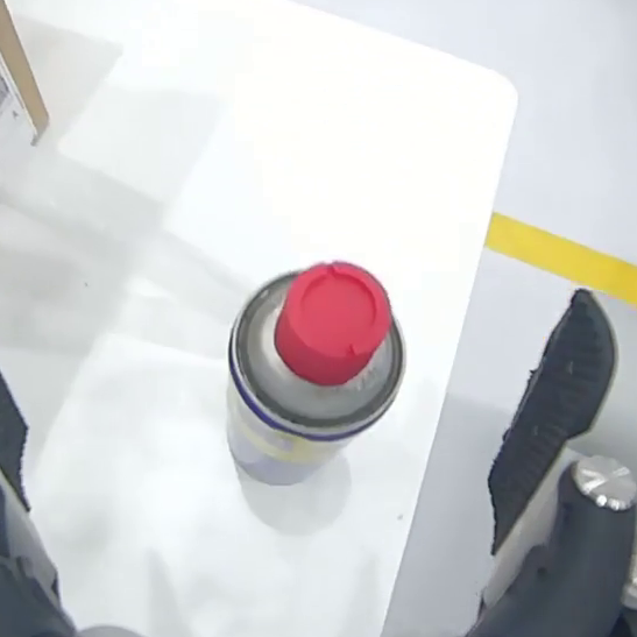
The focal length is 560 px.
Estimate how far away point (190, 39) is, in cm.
46.8
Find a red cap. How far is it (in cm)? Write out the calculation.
Location: (338, 316)
Edges: (304, 379), (359, 268)
Span in pixels = sqrt((359 - 304)^2 + (379 - 268)^2) = 124 px
Real span ≈ 3.9 cm
Depth = focal length * real span / span in pixels = 560 * 3.9 / 124 = 17.6 cm
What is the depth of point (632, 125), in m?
1.353
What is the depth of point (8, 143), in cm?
38.2
